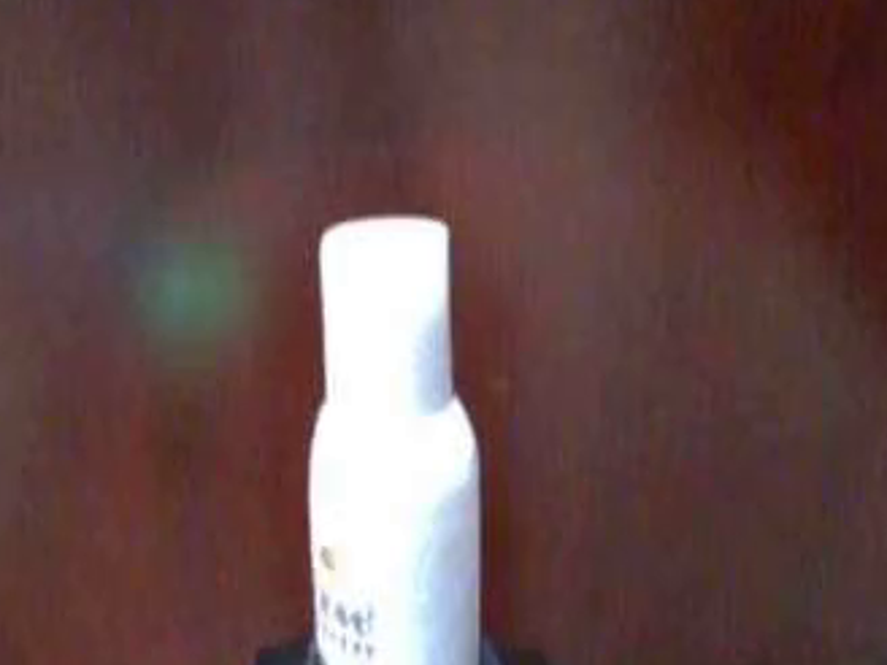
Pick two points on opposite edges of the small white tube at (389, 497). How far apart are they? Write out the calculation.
Real size ≈ 3.9 cm
Opposite edges: (309, 497), (480, 497)
Size in pixels = 480 - 309 = 171 px
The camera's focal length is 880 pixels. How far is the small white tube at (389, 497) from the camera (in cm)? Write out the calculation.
Depth = focal length · real size / size in pixels = 880 · 3.9 / 171 = 20.1 cm
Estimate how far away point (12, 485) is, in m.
0.509
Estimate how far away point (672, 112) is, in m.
0.425
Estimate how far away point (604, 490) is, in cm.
51.8
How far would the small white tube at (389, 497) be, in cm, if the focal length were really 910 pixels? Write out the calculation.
Depth = focal length · real size / size in pixels = 910 · 3.9 / 171 = 20.8 cm
